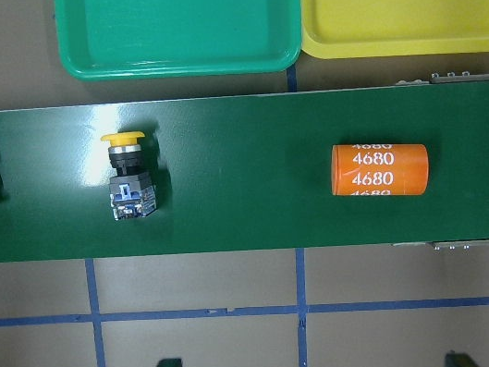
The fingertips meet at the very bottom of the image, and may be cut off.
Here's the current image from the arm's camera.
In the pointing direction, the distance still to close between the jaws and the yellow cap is two hundred forty-four millimetres.
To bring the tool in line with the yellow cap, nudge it left.
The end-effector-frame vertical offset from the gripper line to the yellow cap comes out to ninety-seven millimetres up.
